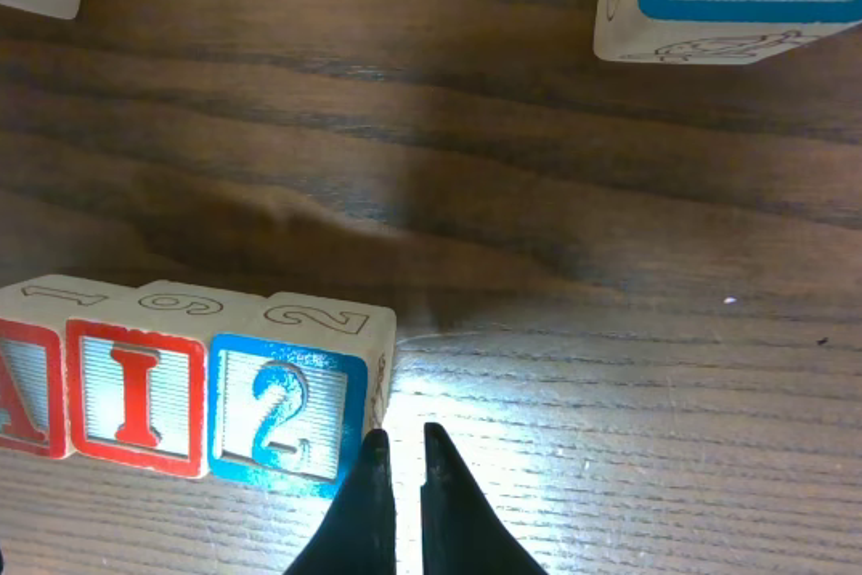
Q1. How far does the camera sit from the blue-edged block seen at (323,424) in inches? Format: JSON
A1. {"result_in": 3.6}

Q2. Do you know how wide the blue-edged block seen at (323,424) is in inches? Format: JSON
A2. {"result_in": 1.1}

